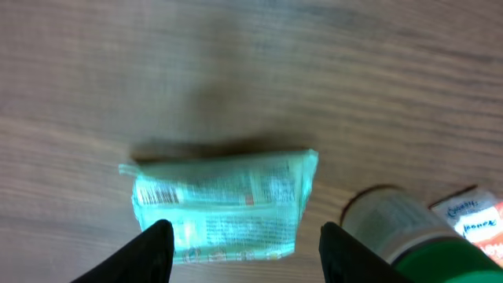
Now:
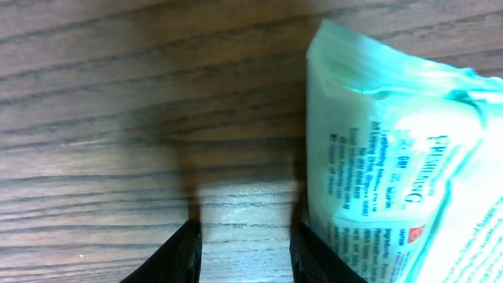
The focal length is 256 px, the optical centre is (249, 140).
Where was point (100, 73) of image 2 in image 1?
[144, 118]
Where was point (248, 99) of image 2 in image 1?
[203, 148]
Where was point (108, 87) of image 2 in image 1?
[145, 124]
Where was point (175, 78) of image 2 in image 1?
[175, 130]
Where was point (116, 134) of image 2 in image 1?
[139, 144]
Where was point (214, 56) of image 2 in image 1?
[194, 128]
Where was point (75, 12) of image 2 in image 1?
[146, 95]
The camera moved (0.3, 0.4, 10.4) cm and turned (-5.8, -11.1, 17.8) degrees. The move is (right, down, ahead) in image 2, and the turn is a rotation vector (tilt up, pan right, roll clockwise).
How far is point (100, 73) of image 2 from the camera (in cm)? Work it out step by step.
In image 1: (144, 118)
Lens distortion: small
Without the rotation = (144, 118) rotated by (5.8, 11.1, -17.8) degrees = (192, 118)
Disparity in x = 192 − 100 = 92 px
Pixels from centre = 192 − 249 = -57 px
Depth = (focal length × move right − pixels from centre × move ahead) / disparity = (256 × 0.3 − (-57) × 10.4) / 92 = (76.8 − (-592.8)) / 92 = 669.6 / 92 = 7.3 cm
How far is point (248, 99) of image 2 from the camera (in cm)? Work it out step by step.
In image 1: (203, 148)
Lens distortion: small
Without the rotation = (203, 148) rotated by (5.8, 11.1, -17.8) degrees = (253, 128)
Disparity in y = 128 − 99 = 29 px
Pixels from centre = 128 − 140 = -12 px
Depth = (focal length × move down − pixels from centre × move ahead) / disparity = (256 × 0.4 − (-12) × 10.4) / 29 = (102.4 − (-124.8)) / 29 = 227.2 / 29 = 7.8 cm
